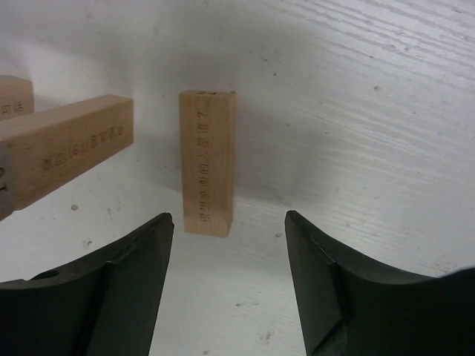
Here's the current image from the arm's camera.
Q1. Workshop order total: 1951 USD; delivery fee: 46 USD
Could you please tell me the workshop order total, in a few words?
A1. 1951 USD

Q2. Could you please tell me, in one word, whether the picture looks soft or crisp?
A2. Soft

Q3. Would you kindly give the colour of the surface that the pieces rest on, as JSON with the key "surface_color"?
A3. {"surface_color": "white"}

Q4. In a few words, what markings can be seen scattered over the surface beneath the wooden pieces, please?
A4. Small dark specks

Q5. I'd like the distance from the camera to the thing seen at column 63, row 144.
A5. About 0.106 m.

